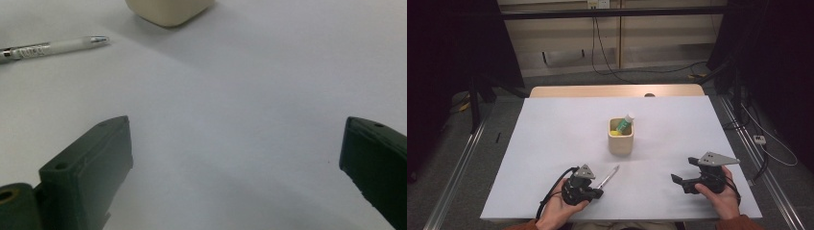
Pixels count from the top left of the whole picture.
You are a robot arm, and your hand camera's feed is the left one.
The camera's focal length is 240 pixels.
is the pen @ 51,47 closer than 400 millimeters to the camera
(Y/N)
Y.
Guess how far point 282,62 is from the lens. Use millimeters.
Roughly 190 millimeters.
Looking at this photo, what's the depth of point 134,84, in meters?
Roughly 0.196 meters.
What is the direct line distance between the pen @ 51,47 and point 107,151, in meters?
Roughly 0.206 meters.
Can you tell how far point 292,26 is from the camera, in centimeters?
Roughly 21.9 centimeters.
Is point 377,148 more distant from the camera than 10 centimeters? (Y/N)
N.
